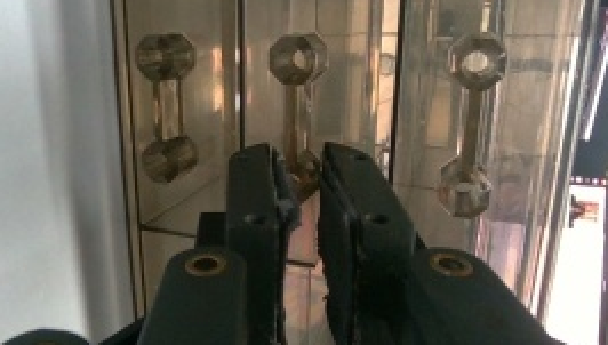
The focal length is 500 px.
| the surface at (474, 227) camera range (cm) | 9 |
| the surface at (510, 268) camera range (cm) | 9 |
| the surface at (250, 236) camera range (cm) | 8 |
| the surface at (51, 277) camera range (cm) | 11 |
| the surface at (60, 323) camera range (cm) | 12 |
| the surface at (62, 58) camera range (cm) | 11 |
